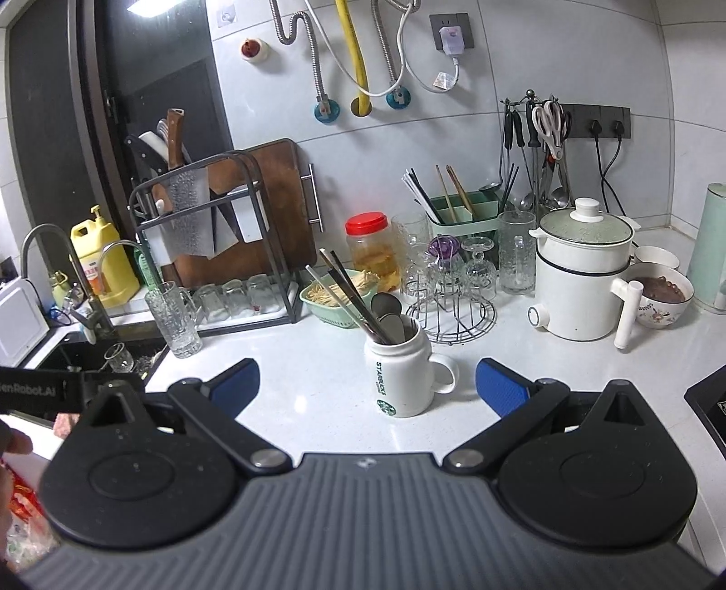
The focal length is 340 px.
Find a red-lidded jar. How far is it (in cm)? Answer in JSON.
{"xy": [369, 234], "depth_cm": 68.3}
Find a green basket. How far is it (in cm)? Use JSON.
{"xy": [331, 314], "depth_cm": 62.0}
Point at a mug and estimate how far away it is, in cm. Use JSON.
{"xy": [404, 385], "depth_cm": 39.6}
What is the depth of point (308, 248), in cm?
71.8
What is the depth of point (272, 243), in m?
0.66
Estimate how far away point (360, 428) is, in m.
0.42
